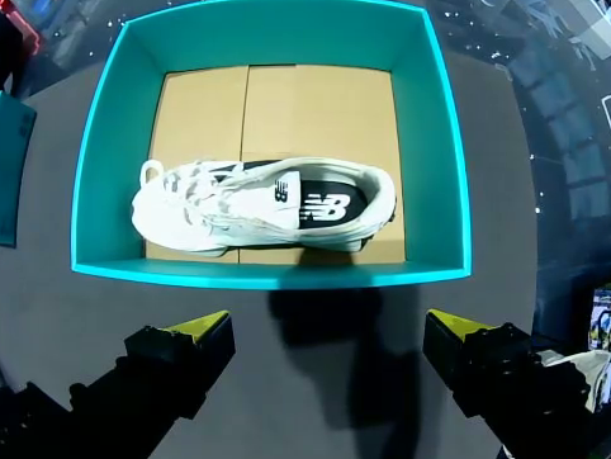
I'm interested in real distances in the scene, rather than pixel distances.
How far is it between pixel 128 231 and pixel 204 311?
5.65 inches

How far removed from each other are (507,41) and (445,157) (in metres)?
1.54

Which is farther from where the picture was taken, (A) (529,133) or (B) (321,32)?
(A) (529,133)

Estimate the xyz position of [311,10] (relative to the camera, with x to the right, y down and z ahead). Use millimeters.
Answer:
(0, -247, 231)

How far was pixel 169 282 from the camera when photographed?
0.624ft

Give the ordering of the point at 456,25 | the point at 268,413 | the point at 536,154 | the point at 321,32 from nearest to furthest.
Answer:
the point at 321,32, the point at 268,413, the point at 456,25, the point at 536,154

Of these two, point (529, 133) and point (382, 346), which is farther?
point (529, 133)

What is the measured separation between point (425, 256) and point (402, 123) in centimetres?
17.8

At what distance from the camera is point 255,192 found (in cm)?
23.7

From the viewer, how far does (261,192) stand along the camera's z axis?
236mm

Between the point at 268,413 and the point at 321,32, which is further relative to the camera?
the point at 268,413

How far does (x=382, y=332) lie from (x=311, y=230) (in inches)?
7.63

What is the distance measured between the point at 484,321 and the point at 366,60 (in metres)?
0.43

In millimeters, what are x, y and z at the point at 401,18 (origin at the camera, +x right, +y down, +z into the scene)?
(105, -246, 226)

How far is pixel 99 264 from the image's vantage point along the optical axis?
211 mm

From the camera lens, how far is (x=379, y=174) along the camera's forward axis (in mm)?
207

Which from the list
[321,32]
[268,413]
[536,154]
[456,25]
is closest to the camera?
[321,32]

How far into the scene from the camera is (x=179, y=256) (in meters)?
0.32

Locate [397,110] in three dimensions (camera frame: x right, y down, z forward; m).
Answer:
(0.126, -0.166, 0.333)

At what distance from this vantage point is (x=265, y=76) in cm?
33.8

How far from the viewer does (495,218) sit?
34.2cm

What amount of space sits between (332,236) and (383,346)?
0.645 ft

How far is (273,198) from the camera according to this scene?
0.759 feet
